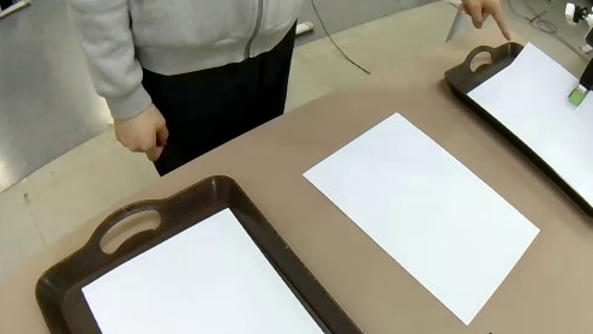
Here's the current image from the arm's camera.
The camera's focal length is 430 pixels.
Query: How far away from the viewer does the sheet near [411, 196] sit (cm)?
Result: about 60.5 cm
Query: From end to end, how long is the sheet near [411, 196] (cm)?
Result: about 29.5 cm
